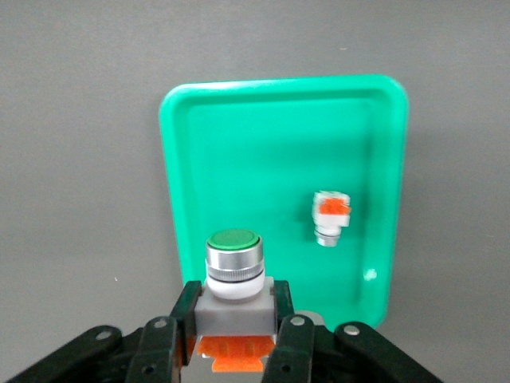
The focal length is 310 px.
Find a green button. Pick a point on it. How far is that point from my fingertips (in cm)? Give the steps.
Where the fingertips would meet: at (238, 311), depth ~ 16.4 cm
Green button: at (233, 239), depth ~ 15.2 cm
Ahead = object depth - fingertip depth = 15.2 - 16.4 = -1.2 cm
Right of the fingertips ~ -0.2 cm
Down from the fingertips ~ -4.0 cm
Distance = sqrt(ahead**2 + right**2 + down**2) = sqrt((-1.2)**2 + (-0.2)**2 + (-4.0)**2) = 4.2 cm
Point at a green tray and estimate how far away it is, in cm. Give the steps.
Pixel: (250, 147)
Opposite edges: (173, 210), (398, 199)
Span in pixels = sqrt((398 - 173)**2 + (210 - 199)**2) = 225 px
True span ~ 26.2 cm
Depth = focal length * true span / span in pixels = 310 * 26.2 / 225 = 36.1 cm
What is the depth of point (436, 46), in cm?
32.8
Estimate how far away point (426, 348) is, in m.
0.463
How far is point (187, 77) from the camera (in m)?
0.343
